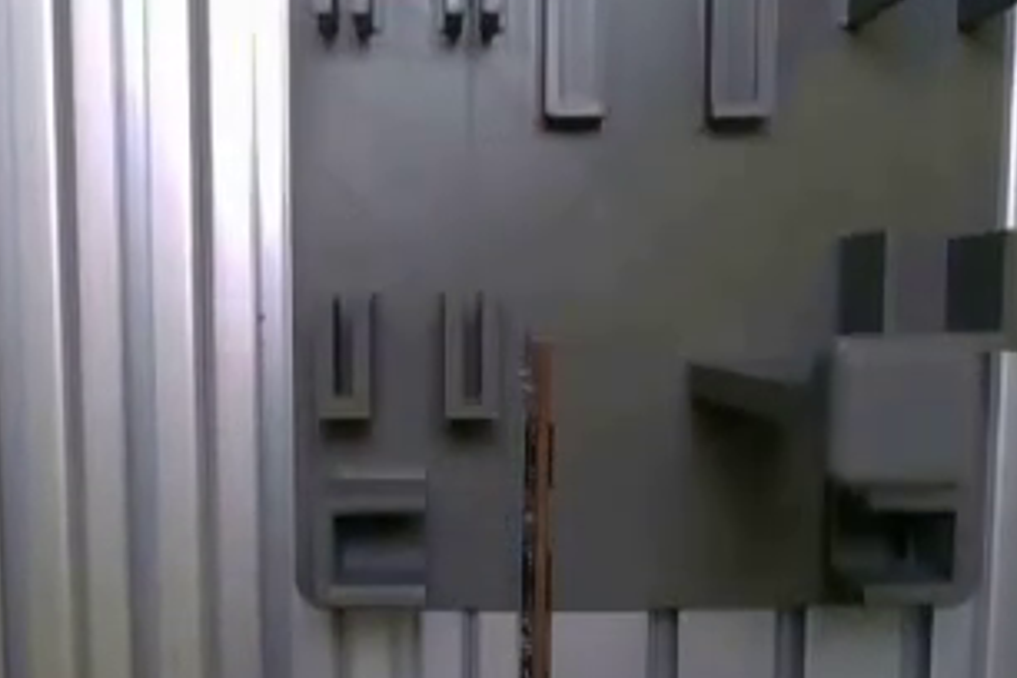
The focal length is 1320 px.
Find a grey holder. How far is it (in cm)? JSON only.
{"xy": [659, 117], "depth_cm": 37.7}
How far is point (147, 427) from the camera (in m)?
0.395
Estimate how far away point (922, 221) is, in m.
0.383
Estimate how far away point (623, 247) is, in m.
0.382
